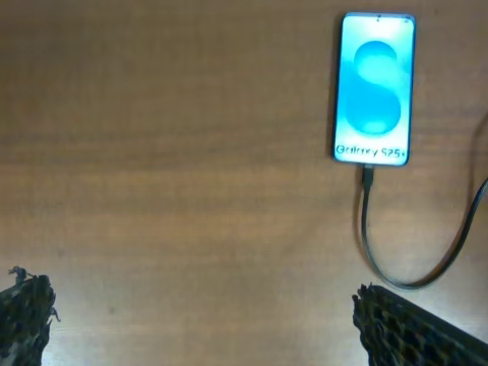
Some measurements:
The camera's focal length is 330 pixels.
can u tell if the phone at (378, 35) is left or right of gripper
right
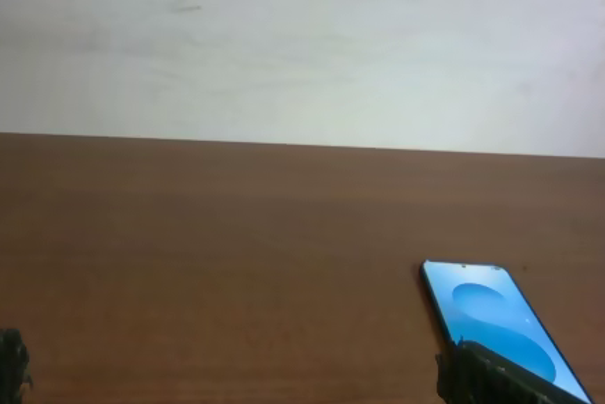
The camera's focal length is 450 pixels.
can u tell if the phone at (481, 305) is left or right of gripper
right
